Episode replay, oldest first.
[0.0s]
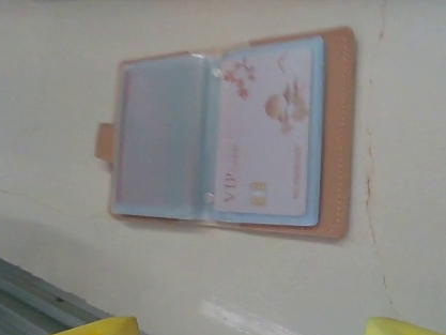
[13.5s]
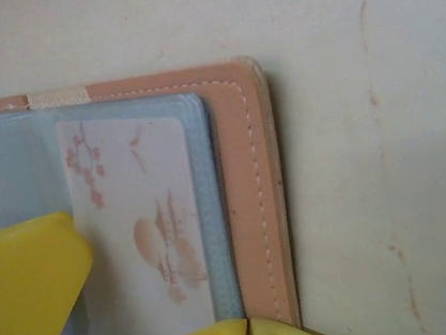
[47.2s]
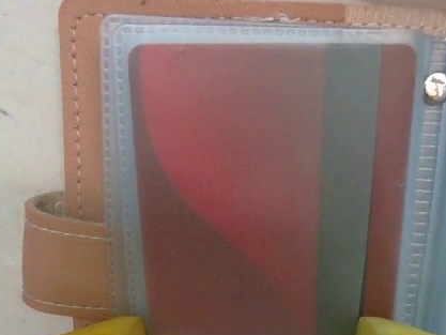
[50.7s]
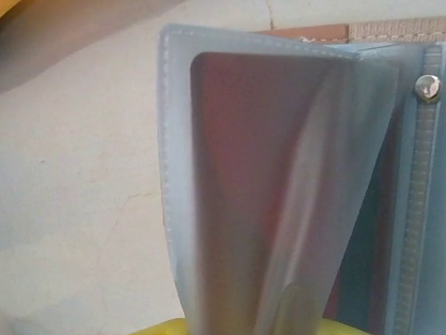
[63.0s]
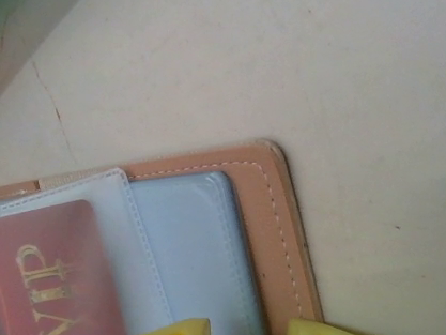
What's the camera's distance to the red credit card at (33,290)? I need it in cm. Roughly 11.4 centimeters
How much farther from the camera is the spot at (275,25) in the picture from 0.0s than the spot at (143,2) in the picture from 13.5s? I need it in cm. 13.8 centimeters
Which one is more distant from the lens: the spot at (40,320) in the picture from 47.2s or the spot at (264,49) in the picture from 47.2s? The spot at (40,320) in the picture from 47.2s
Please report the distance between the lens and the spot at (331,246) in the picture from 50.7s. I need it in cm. Roughly 9.5 centimeters
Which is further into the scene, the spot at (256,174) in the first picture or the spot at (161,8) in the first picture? The spot at (161,8) in the first picture
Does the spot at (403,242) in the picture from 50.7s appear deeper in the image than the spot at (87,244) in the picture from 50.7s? No
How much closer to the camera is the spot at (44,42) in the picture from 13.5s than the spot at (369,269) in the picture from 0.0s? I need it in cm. 5.9 centimeters
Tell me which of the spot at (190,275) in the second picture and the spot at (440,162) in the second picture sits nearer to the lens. The spot at (440,162) in the second picture
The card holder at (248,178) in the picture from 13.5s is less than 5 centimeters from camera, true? No
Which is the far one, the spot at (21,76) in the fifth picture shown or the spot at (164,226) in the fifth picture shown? The spot at (21,76) in the fifth picture shown
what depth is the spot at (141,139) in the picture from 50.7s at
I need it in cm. Roughly 17.7 centimeters
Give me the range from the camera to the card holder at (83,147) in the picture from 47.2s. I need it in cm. Roughly 9.7 centimeters
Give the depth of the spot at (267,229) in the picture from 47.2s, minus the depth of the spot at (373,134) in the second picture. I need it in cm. 2.1 centimeters
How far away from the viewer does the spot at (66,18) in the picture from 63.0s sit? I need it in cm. Roughly 11.6 centimeters
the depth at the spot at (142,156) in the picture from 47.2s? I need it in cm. Roughly 8.5 centimeters
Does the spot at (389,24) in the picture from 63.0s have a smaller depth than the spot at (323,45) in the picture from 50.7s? Yes
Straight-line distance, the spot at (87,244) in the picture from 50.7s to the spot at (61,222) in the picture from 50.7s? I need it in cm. Roughly 2.7 centimeters
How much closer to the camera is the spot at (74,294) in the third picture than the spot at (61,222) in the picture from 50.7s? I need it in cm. 14.9 centimeters
